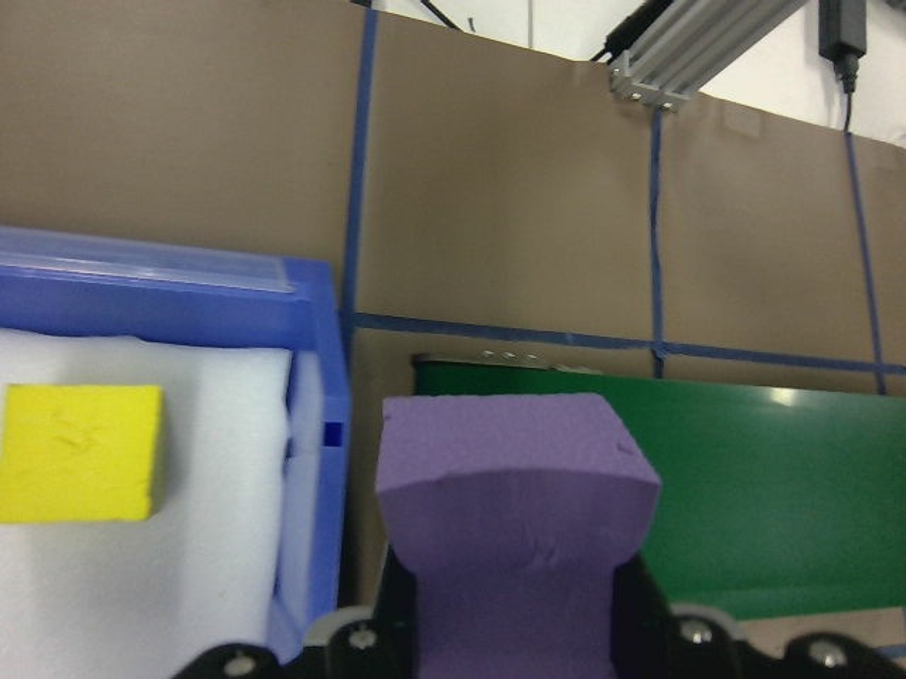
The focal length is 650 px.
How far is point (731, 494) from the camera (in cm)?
43.3
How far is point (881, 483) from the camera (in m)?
0.489
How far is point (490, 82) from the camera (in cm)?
50.3
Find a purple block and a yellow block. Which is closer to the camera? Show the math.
Purple block: at (517, 498), depth ~ 13.5 cm
Yellow block: at (79, 444), depth ~ 28.6 cm
Compare the depths: 13.5 < 28.6
Closer to the camera: purple block
